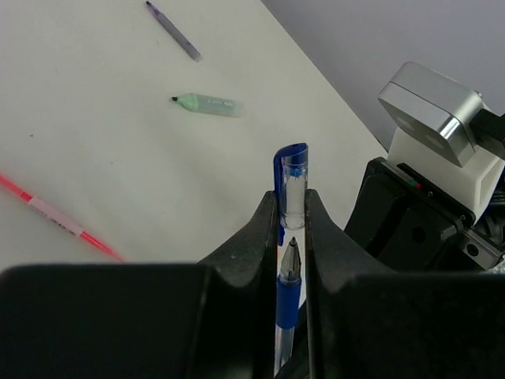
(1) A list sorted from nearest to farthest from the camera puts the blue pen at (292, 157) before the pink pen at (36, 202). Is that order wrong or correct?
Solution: Correct
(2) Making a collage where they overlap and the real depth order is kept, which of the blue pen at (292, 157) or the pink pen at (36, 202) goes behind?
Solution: The pink pen
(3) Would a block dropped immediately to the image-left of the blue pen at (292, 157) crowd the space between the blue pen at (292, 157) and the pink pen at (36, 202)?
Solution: Yes
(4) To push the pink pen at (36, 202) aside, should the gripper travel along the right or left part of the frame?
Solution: Left
